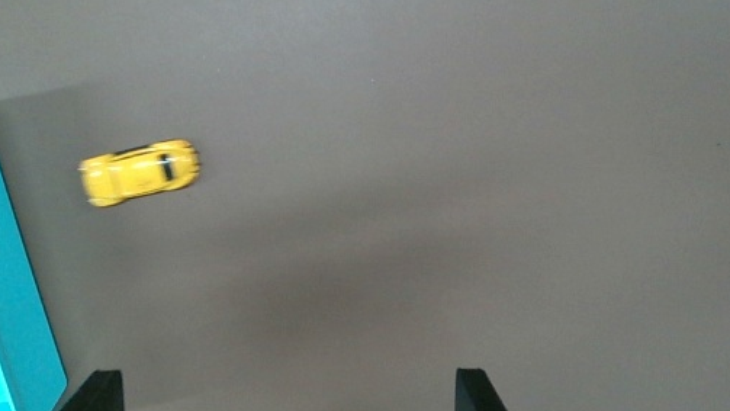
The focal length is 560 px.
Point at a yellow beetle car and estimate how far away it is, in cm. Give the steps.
Pixel: (166, 166)
Opposite edges: (83, 185), (198, 159)
Size in the image = √((198 - 83)² + (185 - 159)²) = 118 px
True size ≈ 11.3 cm
Depth = focal length × true size / size in the image = 560 × 11.3 / 118 = 53.6 cm
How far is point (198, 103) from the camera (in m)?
0.54
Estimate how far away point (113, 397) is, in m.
0.15
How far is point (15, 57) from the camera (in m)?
0.53
